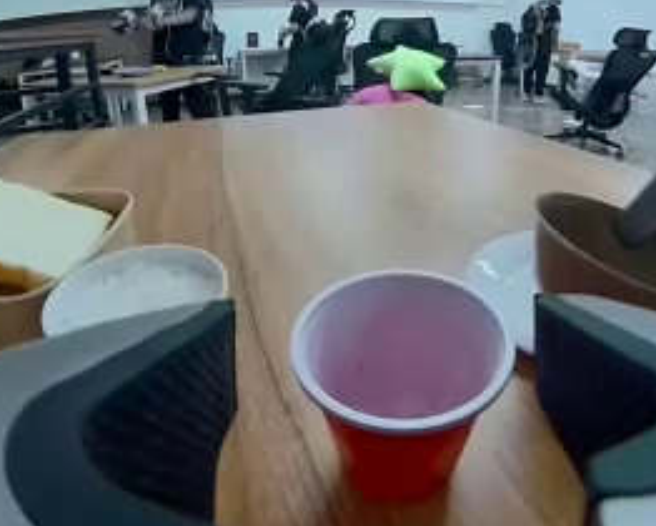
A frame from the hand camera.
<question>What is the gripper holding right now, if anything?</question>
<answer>Nothing; its jaws are open</answer>
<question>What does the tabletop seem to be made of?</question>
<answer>Wood or wood laminate</answer>
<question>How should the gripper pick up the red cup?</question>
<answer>Grip its sides gently, keeping it upright</answer>
<question>Is the point at (642, 151) further back in the scene than the small red cup near (404, 369)? (yes/no)</question>
<answer>Yes.</answer>
<question>What is the distance between the camera and the point at (607, 279)?</question>
<answer>Roughly 15.0 cm.</answer>
<question>Is it the point at (369, 68) or the small white bowl near (131, 289) that's closer to the camera?</question>
<answer>The small white bowl near (131, 289).</answer>
<question>Camera-to-point at (151, 224) range?</question>
<answer>Roughly 38.9 cm.</answer>
